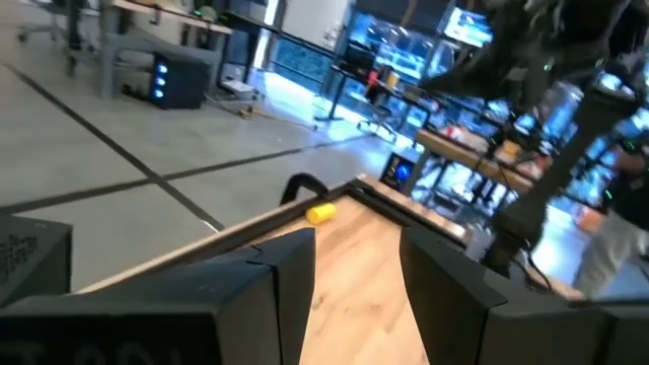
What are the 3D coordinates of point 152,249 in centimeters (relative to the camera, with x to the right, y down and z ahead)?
(-85.1, 31.1, 158.6)

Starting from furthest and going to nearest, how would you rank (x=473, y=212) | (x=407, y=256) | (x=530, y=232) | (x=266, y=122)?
(x=266, y=122) > (x=473, y=212) > (x=530, y=232) > (x=407, y=256)

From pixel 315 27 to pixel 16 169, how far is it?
4.005 metres

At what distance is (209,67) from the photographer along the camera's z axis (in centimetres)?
337.2

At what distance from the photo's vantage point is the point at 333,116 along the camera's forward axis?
16.056ft

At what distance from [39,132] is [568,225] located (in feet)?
17.639

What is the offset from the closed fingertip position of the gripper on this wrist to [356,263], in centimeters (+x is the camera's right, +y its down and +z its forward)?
(4.0, 11.5, 46.2)

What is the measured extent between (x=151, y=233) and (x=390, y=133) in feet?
11.913

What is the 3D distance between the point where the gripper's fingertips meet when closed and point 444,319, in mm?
41

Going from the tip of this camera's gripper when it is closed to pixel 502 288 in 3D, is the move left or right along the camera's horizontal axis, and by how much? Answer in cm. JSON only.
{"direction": "right", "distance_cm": 2.5}

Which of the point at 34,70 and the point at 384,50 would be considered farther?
the point at 384,50

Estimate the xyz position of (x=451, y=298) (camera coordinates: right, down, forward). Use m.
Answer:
(0.027, 0.024, 0.070)

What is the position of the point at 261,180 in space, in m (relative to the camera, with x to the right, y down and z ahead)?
(-0.529, -0.038, 2.611)

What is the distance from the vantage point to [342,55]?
457.7 cm

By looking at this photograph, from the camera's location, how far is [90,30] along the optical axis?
10.236 ft

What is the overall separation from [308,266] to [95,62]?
381.4cm

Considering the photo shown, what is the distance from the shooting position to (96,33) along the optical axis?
3.018 m

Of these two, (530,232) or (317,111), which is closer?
(530,232)

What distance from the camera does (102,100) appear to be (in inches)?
114.09

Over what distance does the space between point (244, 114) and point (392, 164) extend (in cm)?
202.3

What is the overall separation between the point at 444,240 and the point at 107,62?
10.626 feet

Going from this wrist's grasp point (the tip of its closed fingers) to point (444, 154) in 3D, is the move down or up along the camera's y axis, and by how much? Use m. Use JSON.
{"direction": "up", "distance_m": 0.203}

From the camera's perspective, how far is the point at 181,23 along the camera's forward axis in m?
3.317

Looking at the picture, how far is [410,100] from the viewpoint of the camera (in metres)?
4.342

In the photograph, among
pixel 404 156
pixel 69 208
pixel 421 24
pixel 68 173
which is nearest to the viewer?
pixel 69 208

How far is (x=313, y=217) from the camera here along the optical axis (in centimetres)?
63.5
